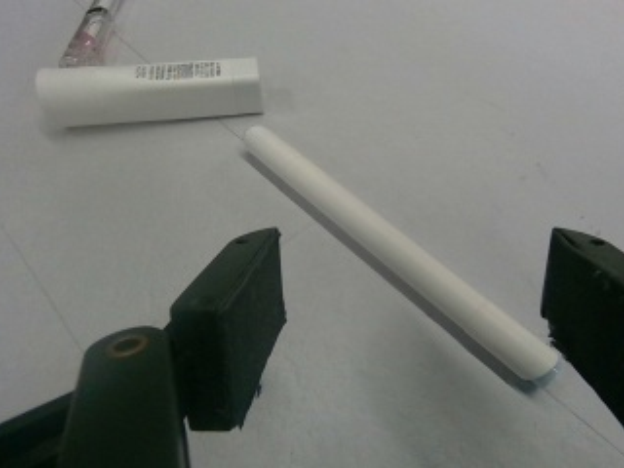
How big is the white stick along its longest side? (Unit: millimetres) Just the number.
143
how wide would u say the white stick is
(Unit: millimetres) Just the number.
12
please estimate depth for the white stick
(Unit: millimetres) Just the number.
147
